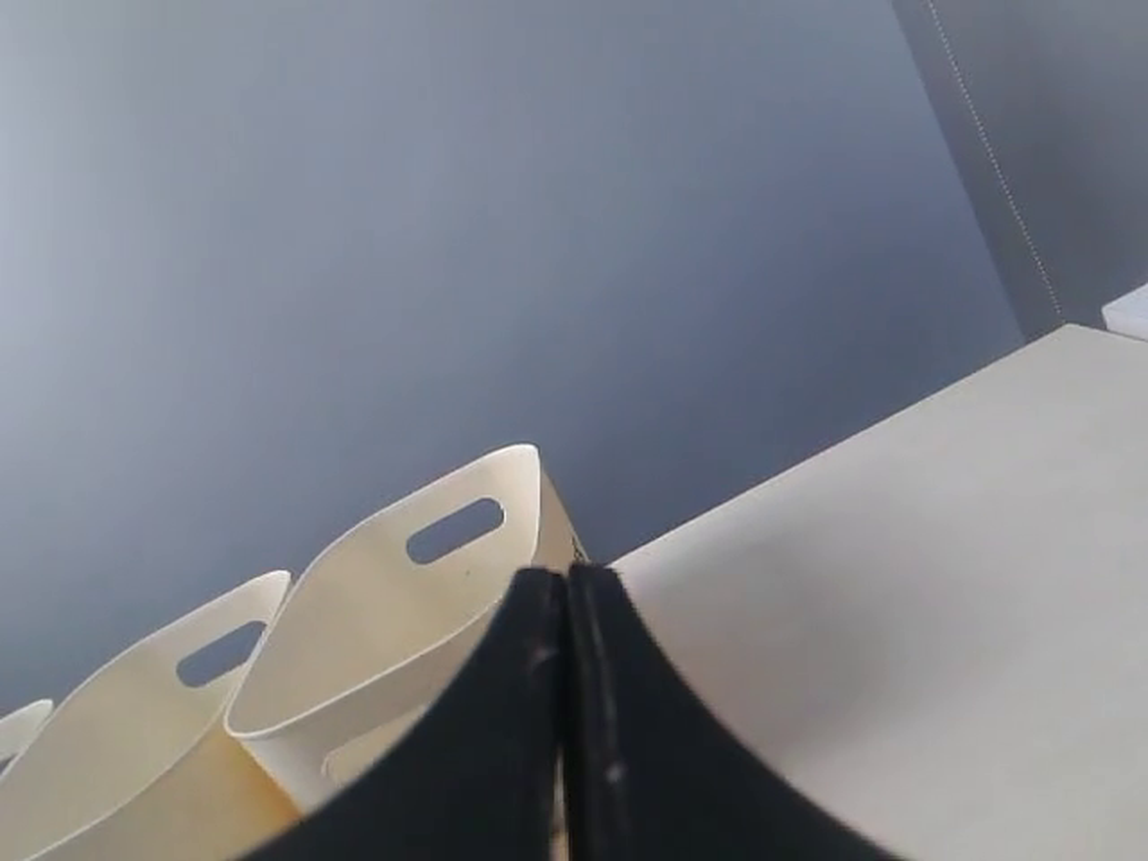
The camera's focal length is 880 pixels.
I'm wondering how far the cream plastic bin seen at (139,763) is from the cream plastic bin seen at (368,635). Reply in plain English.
Between the cream plastic bin seen at (368,635) and the cream plastic bin seen at (139,763), the distance is 7.3 in.
